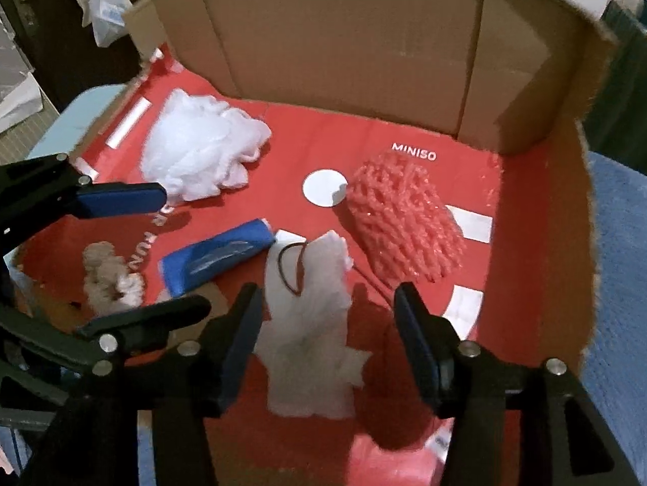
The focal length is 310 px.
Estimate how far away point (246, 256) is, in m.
0.184
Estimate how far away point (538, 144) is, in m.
0.190
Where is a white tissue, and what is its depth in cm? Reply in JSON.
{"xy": [309, 325], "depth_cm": 16.7}
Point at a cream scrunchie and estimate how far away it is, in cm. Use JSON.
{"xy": [107, 277], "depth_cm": 16.7}
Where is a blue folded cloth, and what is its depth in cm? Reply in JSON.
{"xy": [219, 255], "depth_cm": 17.7}
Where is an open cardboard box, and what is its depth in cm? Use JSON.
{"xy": [367, 47], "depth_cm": 19.4}
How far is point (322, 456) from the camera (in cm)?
12.8
